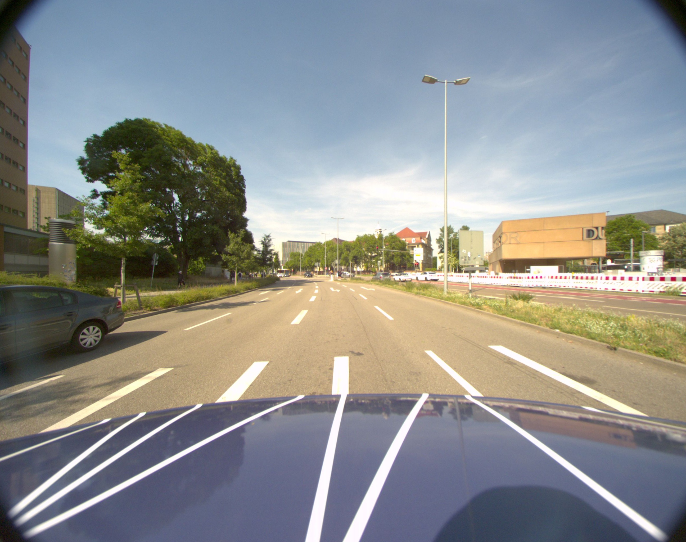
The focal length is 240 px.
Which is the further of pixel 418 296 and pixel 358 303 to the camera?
pixel 418 296

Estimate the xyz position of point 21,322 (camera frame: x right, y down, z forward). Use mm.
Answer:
(-5412, 813, 4033)

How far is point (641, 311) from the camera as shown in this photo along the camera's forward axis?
9197 mm

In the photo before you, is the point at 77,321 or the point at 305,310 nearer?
the point at 77,321

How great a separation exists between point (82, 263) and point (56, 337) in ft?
55.7

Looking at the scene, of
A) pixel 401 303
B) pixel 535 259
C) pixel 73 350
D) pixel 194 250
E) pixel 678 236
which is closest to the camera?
pixel 73 350

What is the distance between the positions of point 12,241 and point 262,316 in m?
24.0

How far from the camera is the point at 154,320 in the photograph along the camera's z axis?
9.22 meters

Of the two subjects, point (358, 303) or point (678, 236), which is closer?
point (358, 303)

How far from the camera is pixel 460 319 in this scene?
788cm

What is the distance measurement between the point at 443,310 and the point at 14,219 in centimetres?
5965

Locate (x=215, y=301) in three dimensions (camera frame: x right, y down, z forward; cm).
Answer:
(-790, 169, 1471)

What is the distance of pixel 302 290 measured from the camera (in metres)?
23.1

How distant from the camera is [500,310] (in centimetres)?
810

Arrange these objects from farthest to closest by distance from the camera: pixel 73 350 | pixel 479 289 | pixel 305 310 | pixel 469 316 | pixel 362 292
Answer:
pixel 479 289
pixel 362 292
pixel 305 310
pixel 469 316
pixel 73 350

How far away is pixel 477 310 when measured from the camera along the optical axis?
29.1ft

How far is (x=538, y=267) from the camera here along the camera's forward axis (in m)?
28.7

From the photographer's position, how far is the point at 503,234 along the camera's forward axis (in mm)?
29559

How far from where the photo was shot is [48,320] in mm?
4387

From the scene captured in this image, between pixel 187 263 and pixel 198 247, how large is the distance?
3.96 meters

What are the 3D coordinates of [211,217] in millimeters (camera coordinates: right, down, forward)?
(-15027, -6329, 27245)

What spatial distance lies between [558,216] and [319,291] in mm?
28258

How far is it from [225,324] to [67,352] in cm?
371
